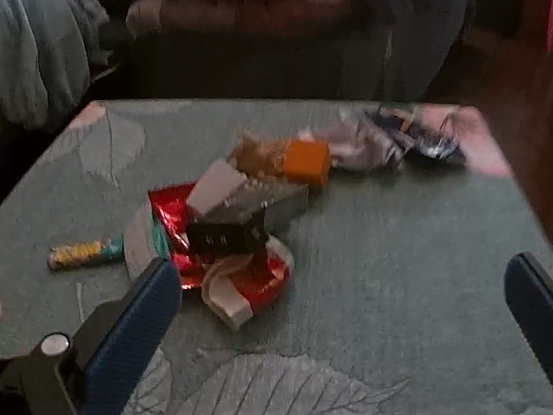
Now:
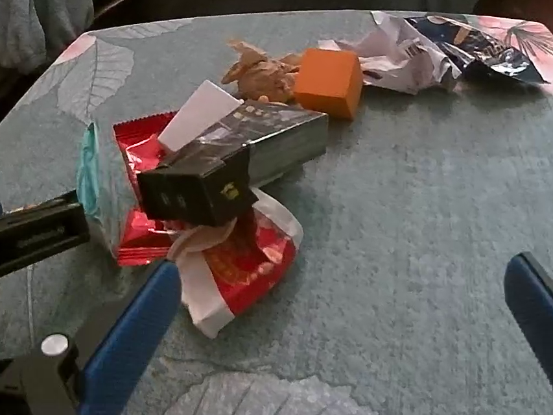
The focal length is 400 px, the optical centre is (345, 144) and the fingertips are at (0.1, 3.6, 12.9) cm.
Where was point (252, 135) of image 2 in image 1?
[262, 200]
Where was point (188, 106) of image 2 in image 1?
[206, 179]
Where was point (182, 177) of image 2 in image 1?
[224, 225]
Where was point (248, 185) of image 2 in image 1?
[264, 230]
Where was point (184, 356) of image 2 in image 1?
[215, 346]
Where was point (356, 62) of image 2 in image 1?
[327, 150]
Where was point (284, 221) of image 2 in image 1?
[284, 254]
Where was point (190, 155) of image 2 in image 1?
[221, 212]
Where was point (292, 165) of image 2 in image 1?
[284, 221]
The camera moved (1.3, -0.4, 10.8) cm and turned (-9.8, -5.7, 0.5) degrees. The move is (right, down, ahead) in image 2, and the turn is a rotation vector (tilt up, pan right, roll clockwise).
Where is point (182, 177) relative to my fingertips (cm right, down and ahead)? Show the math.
Same point in image 1: (224, 225)
Lens distortion: small
Without the rotation = (224, 225) rotated by (9.8, 5.7, -0.5) degrees = (269, 155)
Disparity in x = 269 - 182 = 87 px
Pixels from centre = 269 - 345 = -76 px
Depth = (focal length * move right - pixels from centre * move ahead) / disparity = (400 * 1.3 - (-76) * 10.8) / 87 = (520 - (-820.8)) / 87 = 1340.8 / 87 = 15.4 cm
Right of the camera: about -6.7 cm
Down from the camera: about 1.3 cm
Offset = (right, down, depth) - fingertips = (-6.7, 1.3, 15.4) - (0.1, 3.6, 12.9) = (-6.8, -2.3, 2.5) cm
Between the fingers? no
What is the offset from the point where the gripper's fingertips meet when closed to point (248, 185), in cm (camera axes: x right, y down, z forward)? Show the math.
Same point in image 1: (264, 230)
Lens distortion: small
Without the rotation = (264, 230) rotated by (9.8, 5.7, -0.5) degrees = (307, 160)
Disparity in x = 307 - 248 = 59 px
Pixels from centre = 307 - 345 = -38 px
Depth = (focal length * move right - pixels from centre * move ahead) / disparity = (400 * 1.3 - (-38) * 10.8) / 59 = (520 - (-410.4)) / 59 = 930.4 / 59 = 15.8 cm
Right of the camera = (x - centre x) * depth / focal length = (248 - 345) * 15.8 / 400 = -3.8 cm
Down from the camera = (y - centre y) * depth / focal length = (185 - 144) * 15.8 / 400 = 1.6 cm
Offset = (right, down, depth) - fingertips = (-3.8, 1.6, 15.8) - (0.1, 3.6, 12.9) = (-3.9, -2.0, 2.9) cm
Between the fingers? no
